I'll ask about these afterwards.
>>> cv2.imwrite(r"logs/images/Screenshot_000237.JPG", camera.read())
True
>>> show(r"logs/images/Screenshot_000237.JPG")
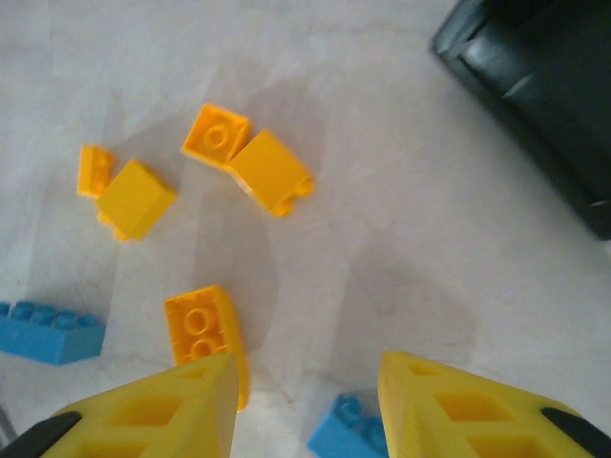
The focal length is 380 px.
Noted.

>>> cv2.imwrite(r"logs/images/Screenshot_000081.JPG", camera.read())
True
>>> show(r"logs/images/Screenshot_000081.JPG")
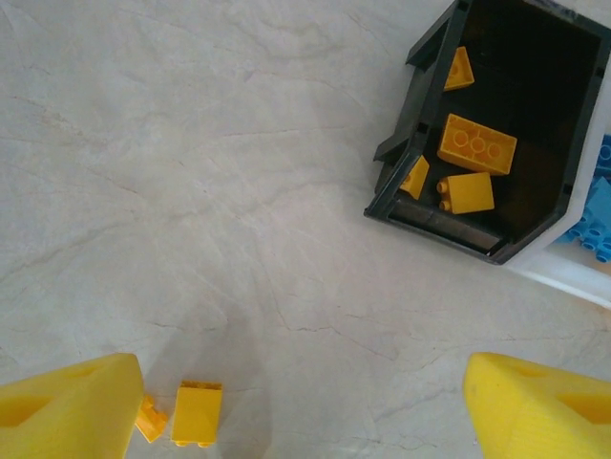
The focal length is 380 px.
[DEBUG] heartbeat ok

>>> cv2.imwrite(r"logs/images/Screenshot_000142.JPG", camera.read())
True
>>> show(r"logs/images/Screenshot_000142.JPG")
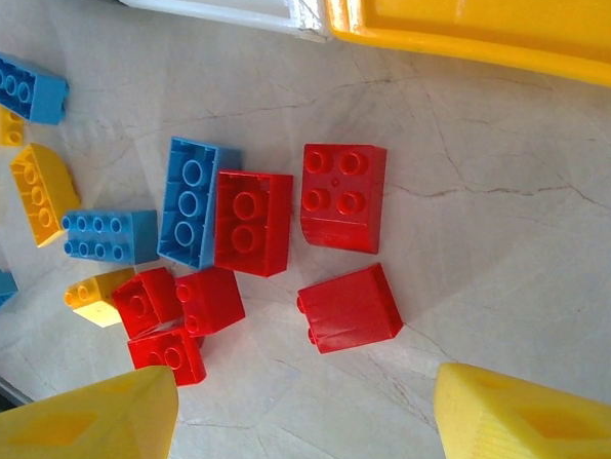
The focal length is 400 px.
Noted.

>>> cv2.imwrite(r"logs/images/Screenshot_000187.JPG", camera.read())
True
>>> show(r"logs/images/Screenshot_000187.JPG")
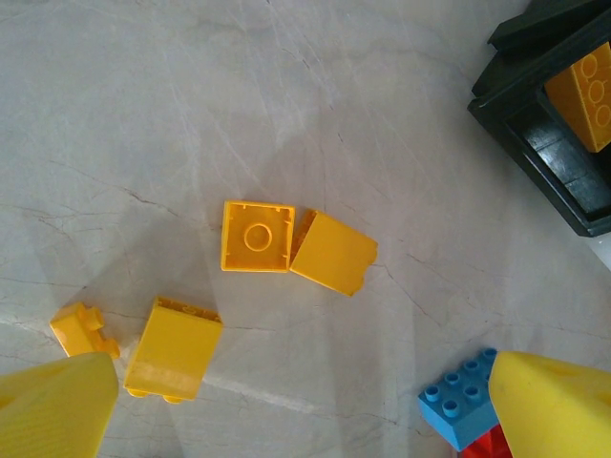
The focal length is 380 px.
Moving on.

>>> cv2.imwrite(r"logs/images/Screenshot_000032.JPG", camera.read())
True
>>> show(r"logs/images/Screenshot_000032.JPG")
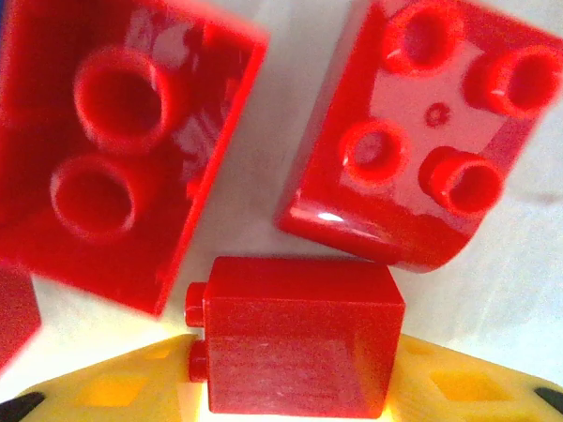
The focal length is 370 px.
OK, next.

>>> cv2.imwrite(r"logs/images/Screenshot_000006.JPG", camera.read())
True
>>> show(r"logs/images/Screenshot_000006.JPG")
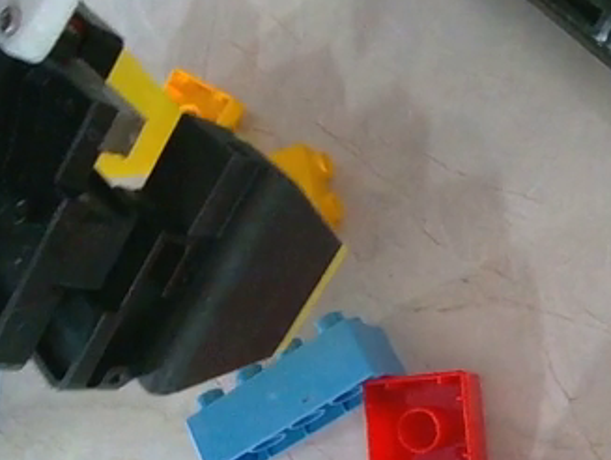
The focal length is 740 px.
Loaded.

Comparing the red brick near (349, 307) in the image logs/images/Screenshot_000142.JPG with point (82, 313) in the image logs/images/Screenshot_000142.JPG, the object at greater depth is point (82, 313) in the image logs/images/Screenshot_000142.JPG.
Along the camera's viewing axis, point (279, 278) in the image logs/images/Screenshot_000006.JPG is 6.9 in out.
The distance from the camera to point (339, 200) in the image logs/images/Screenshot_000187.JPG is 7.8 in.
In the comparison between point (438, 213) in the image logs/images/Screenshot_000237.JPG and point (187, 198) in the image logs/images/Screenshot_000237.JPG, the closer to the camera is point (438, 213) in the image logs/images/Screenshot_000237.JPG.
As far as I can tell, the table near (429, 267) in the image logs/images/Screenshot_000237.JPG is 7.7 in from the camera.
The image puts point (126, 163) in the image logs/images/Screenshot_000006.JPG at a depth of 9.8 in.
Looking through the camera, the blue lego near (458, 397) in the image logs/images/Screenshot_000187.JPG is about 8.9 in away.
